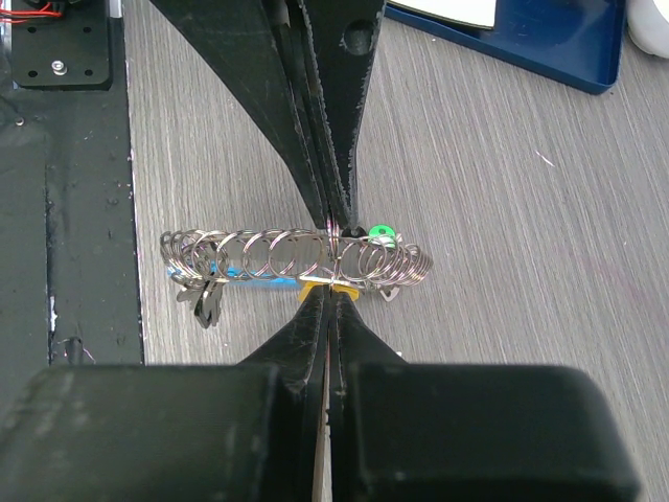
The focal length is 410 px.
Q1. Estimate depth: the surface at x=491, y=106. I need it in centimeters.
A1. 39.5 centimeters

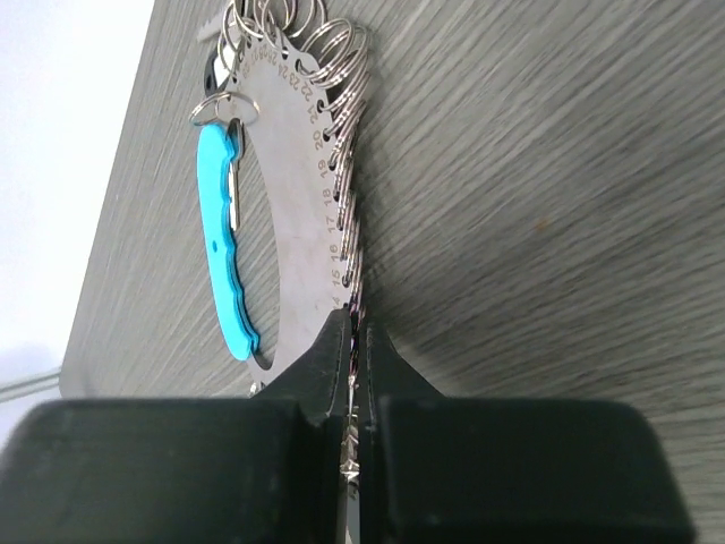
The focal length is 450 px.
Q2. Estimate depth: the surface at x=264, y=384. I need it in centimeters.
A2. 21.2 centimeters

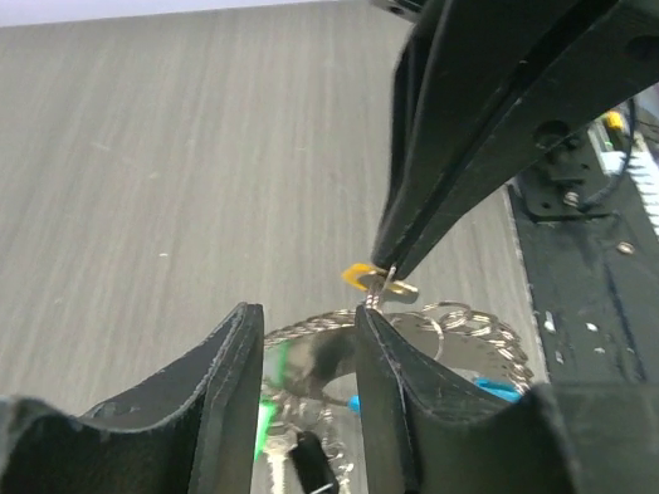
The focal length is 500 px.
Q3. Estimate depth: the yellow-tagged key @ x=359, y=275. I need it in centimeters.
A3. 19.2 centimeters

